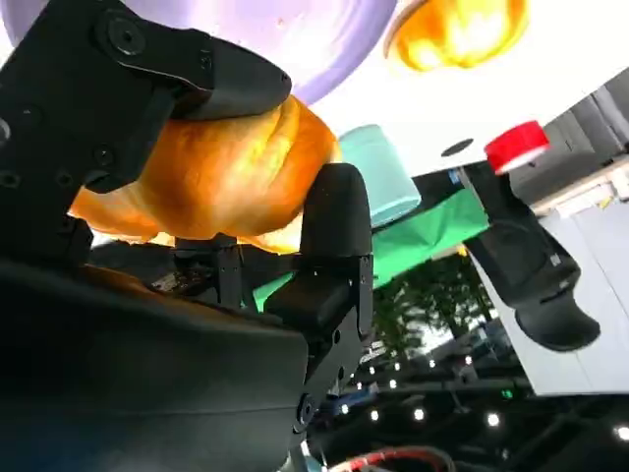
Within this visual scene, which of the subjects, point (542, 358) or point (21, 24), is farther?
point (542, 358)

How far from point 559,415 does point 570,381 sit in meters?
1.271

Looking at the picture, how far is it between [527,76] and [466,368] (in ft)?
14.203

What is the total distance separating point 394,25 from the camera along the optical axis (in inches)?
10.67

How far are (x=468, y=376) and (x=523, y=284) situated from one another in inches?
131.89

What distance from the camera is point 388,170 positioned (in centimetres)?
41.2

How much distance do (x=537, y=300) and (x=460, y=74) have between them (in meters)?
1.126

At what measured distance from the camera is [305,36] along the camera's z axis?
247 mm

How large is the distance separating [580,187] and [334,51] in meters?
1.810

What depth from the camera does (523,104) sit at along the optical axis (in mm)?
535

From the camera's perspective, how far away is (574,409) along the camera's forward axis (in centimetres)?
309.9

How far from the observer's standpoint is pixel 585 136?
179.4 centimetres

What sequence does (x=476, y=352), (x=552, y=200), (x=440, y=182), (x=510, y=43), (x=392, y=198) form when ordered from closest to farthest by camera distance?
(x=510, y=43)
(x=392, y=198)
(x=440, y=182)
(x=552, y=200)
(x=476, y=352)

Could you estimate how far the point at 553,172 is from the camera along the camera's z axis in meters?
1.839

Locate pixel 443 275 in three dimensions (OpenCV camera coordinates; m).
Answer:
(1.416, 0.403, 4.235)

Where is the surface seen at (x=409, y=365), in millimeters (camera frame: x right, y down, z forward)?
(1059, 1417, 4313)

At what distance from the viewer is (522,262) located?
126.5cm

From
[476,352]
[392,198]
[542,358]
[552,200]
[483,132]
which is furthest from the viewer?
[476,352]

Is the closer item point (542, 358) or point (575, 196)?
point (575, 196)

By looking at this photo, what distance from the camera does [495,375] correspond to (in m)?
4.116

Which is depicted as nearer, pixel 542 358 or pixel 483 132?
pixel 483 132

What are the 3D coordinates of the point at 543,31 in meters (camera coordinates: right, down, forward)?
(0.217, -0.197, 0.362)

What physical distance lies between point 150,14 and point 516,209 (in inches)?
52.01
